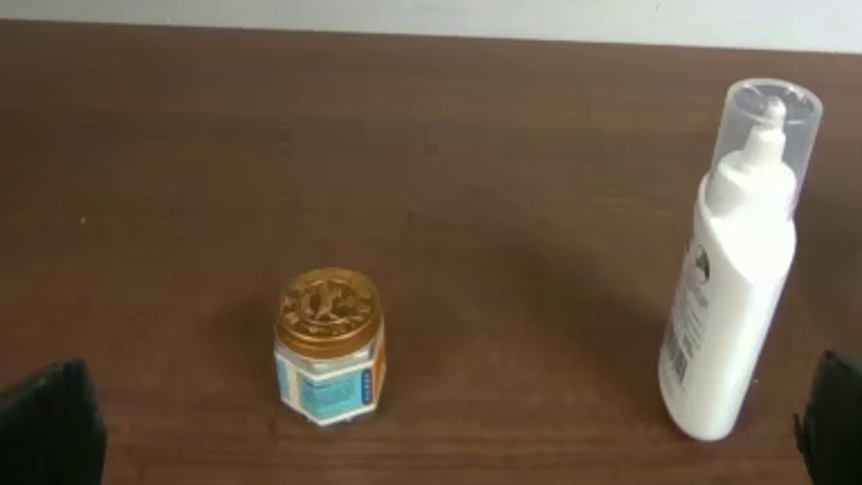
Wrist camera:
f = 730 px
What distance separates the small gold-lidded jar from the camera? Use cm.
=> Approximately 27 cm
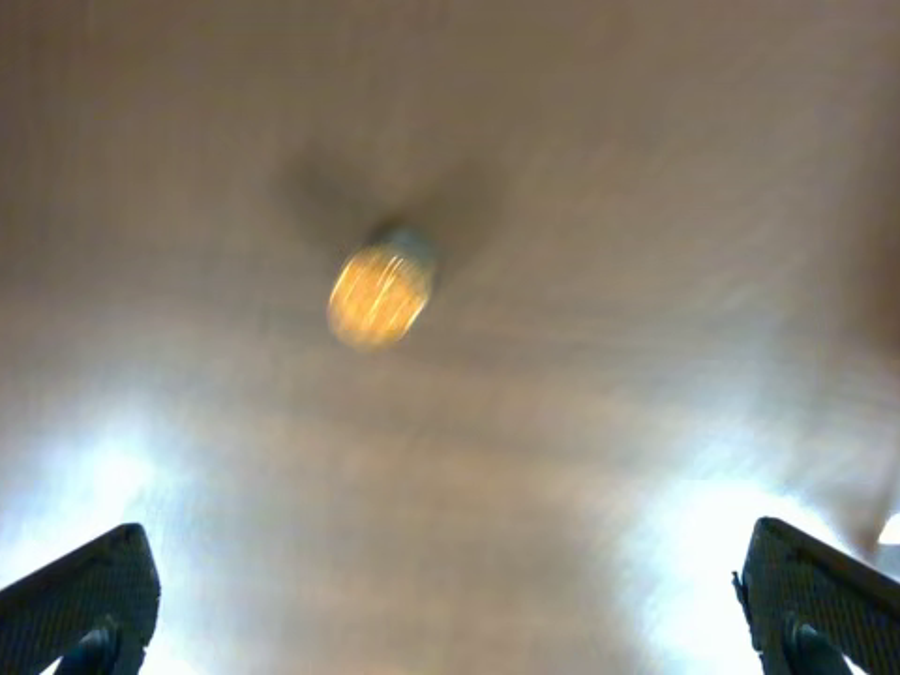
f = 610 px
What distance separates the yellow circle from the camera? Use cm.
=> Approximately 27 cm
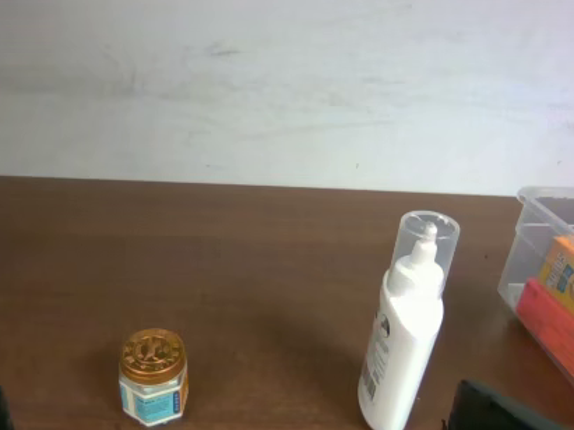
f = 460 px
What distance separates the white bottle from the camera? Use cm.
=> Approximately 24 cm
